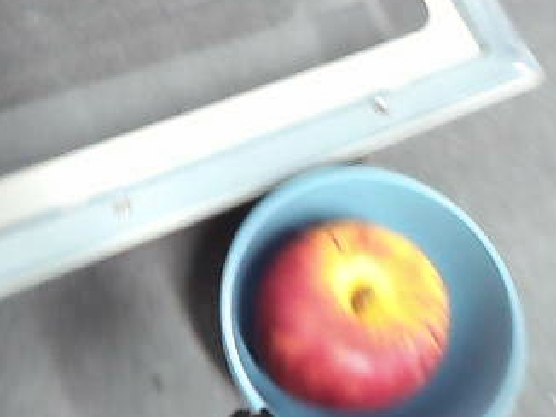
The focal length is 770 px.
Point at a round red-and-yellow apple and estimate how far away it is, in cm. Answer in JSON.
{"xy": [353, 310], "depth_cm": 27.3}
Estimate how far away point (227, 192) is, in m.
0.303
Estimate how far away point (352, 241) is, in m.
0.288
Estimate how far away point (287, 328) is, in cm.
27.4
